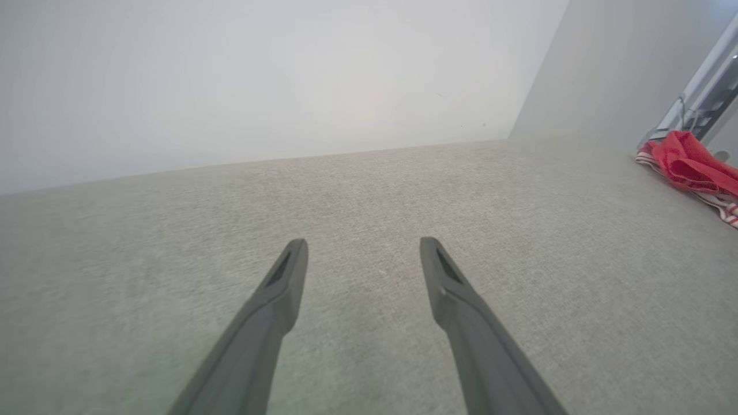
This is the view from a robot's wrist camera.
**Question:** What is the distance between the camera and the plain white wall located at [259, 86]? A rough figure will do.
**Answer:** Depth: 39 centimetres.

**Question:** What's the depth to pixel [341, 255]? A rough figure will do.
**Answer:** I'd say 19 centimetres.

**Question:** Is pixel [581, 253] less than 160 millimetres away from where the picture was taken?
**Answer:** no

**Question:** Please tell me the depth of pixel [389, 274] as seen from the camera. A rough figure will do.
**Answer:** Pixel [389, 274] sits about 18 centimetres away.

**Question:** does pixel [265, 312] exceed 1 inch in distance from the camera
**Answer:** yes

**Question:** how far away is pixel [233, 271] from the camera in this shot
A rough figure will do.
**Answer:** The camera is 17 centimetres from pixel [233, 271].

